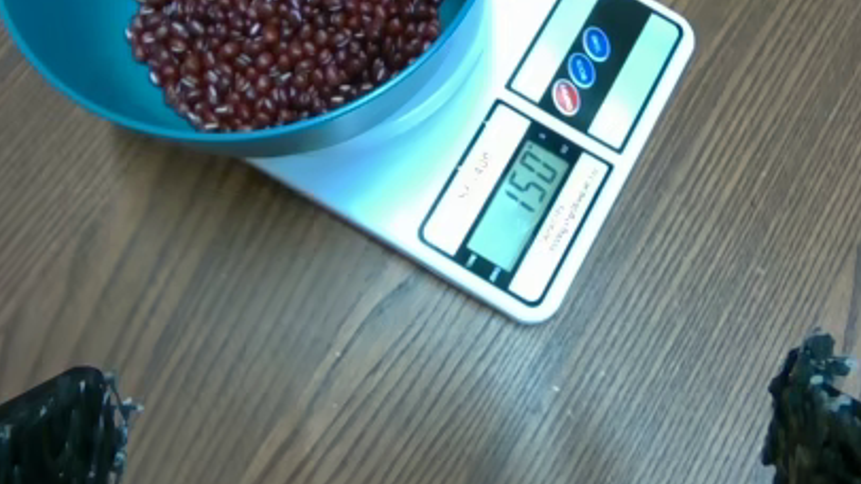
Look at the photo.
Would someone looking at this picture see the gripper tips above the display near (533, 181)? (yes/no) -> No.
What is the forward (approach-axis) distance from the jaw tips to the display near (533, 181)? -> 0.178 meters.
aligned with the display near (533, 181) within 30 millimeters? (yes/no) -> No.
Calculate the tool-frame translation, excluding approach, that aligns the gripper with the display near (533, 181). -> Right by 0.033 meters, down by 0.056 meters.
